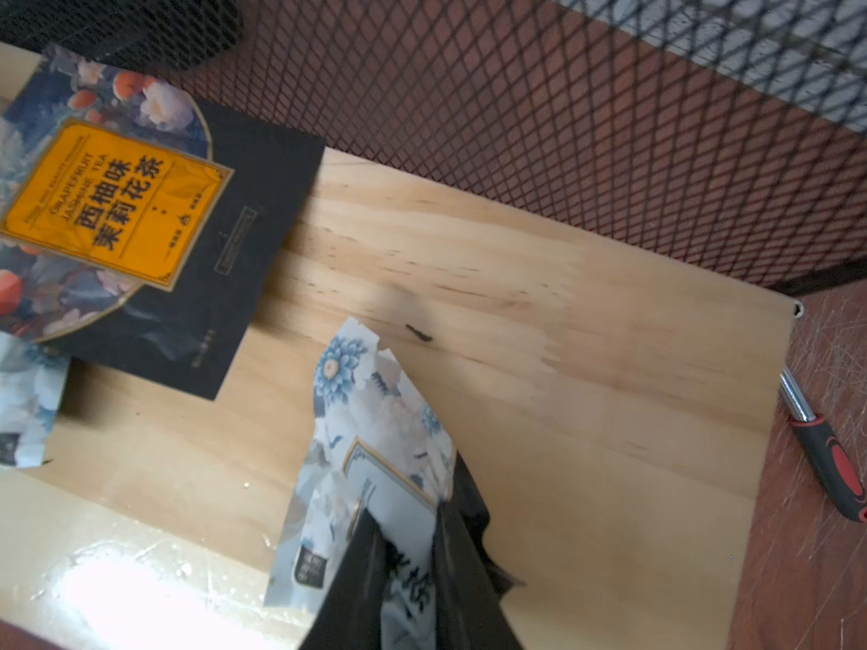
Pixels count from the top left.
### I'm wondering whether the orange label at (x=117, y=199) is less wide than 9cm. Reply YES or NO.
YES

